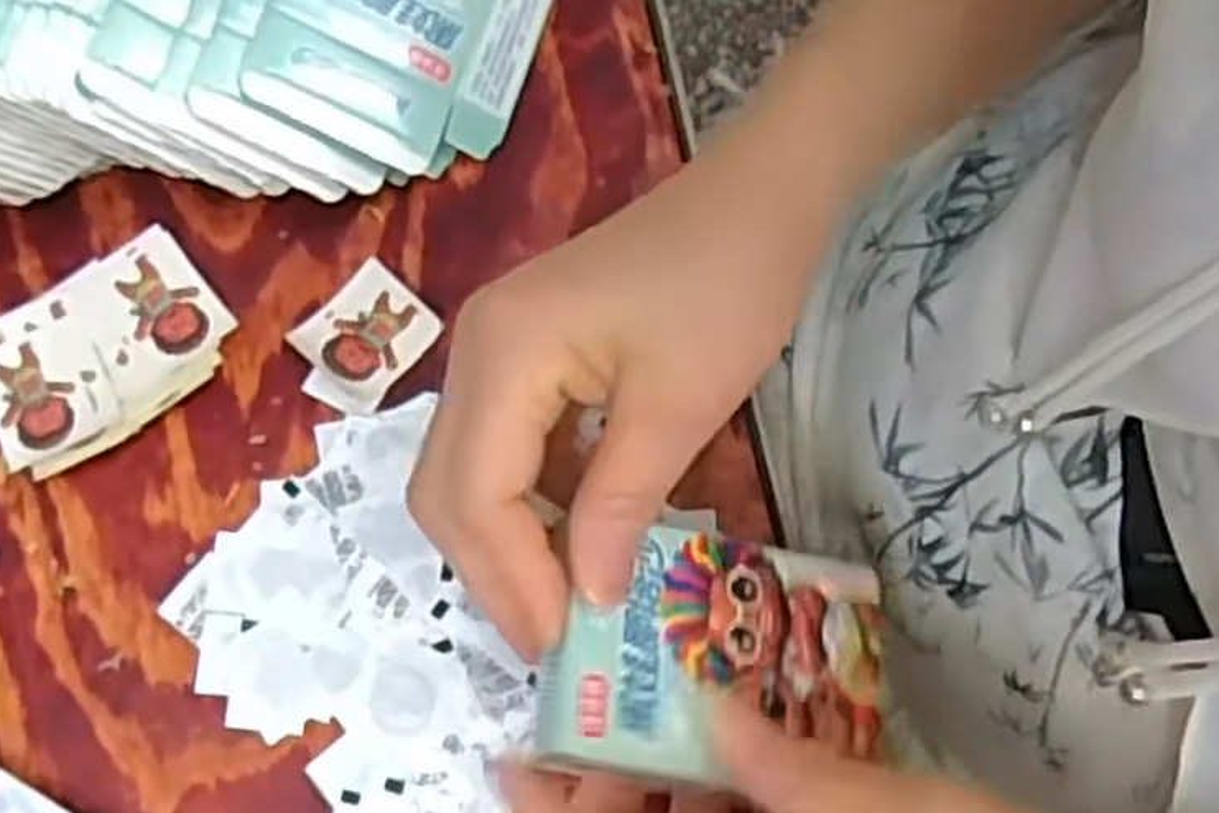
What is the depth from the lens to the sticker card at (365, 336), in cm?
39.2
